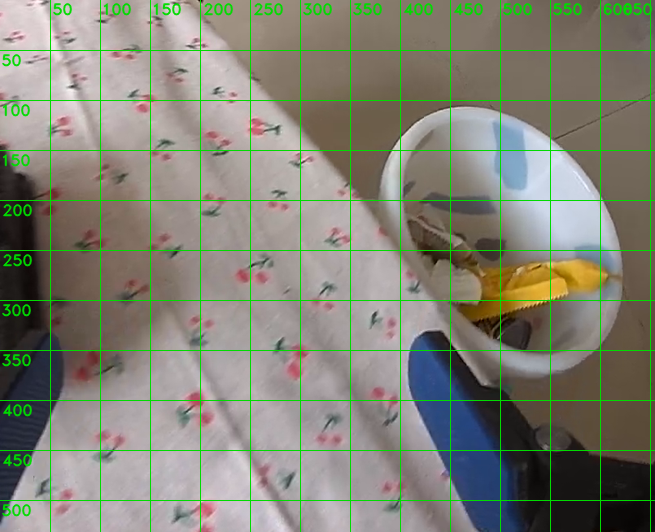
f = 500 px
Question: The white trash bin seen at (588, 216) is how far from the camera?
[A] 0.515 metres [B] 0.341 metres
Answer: B

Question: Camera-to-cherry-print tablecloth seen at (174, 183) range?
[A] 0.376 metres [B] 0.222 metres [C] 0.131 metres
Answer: B

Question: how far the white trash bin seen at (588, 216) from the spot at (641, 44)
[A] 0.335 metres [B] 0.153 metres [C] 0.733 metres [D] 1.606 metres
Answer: D

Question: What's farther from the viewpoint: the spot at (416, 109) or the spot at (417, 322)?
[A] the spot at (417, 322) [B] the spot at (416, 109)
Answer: B

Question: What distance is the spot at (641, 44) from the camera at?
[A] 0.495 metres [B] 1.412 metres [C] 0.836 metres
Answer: B

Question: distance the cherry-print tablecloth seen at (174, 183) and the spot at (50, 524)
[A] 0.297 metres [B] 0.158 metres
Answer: B

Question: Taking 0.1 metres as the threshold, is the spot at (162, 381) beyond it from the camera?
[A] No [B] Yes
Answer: B

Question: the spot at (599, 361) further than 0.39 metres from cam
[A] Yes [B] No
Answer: A

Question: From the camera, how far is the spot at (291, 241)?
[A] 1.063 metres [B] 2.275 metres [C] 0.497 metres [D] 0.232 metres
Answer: D

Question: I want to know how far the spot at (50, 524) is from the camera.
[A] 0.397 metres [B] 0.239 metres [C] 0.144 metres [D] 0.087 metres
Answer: C

